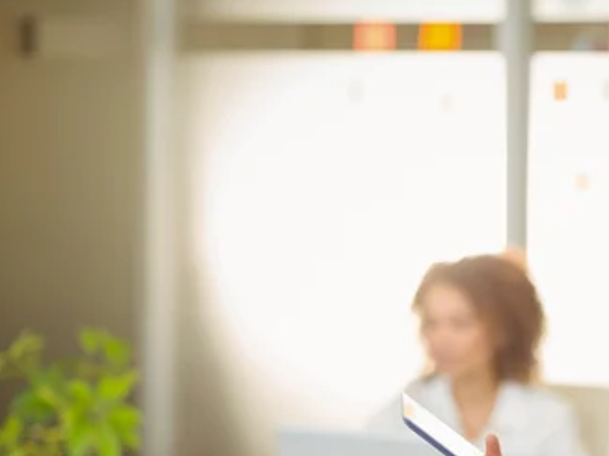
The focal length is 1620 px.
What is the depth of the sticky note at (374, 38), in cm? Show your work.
Edges: (352, 36), (397, 36)
True size ≈ 12.9 cm
Size in pixels = 397 − 352 = 45 px
Distance = focal length × true size / size in pixels = 1620 × 12.9 / 45 = 464.4 cm
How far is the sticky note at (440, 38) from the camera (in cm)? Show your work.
Edges: (417, 36), (462, 36)
True size ≈ 12.8 cm
Size in pixels = 462 − 417 = 45 px
Distance = focal length × true size / size in pixels = 1620 × 12.8 / 45 = 460.8 cm
